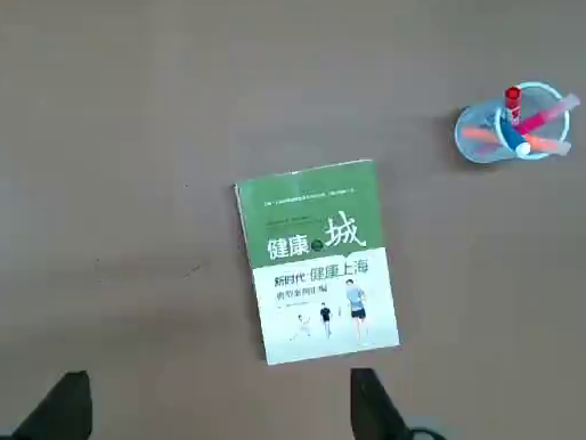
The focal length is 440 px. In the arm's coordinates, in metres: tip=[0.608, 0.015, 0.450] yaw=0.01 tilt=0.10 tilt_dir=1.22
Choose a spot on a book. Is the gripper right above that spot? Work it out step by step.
Book: pixel (311, 221)
Going straight down, the gripper lands at: (232, 251)
Offset right in the image ~ 0.100 m
Offset up in the image ~ 0.041 m
Image right, in the arm's axes = (cos(yaw), sin(yaw)) = (cos(0.01), sin(0.01)) = (1.000, 0.010)
Image up, in the arm's axes = (-sin(yaw), cos(yaw)) = (-0.010, 1.000)
Move = offset right * image right + offset up * image up = 0.100 * (1.000, 0.010) + 0.041 * (-0.010, 1.000) = (0.100, 0.042) m
New position = tip + move = (0.608, 0.015) + (0.100, 0.042) = (0.708, 0.057) m
Distance to move = sqrt(0.100**2 + 0.042**2) = 0.108 m
Lined up (within 0.02 m)? 0.108 >= 0.02, so no
